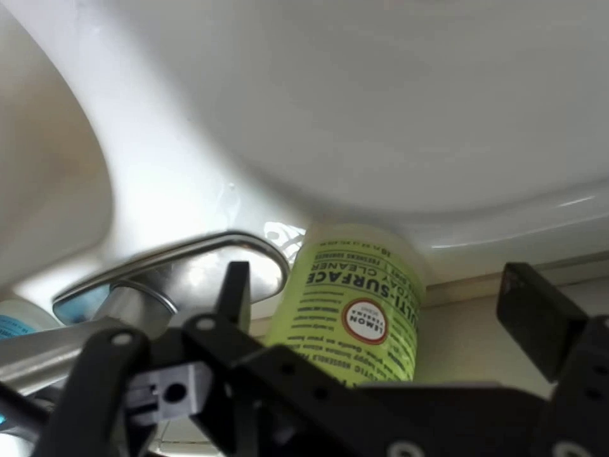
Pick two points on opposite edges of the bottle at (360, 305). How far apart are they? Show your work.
Real size ~ 6.5 cm
Endpoints: (289, 276), (416, 328)
Size in pixels = sqrt((416 - 289)**2 + (328 - 276)**2) = 137 px
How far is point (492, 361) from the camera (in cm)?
20.9
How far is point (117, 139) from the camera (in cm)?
24.8
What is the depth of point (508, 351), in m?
0.21
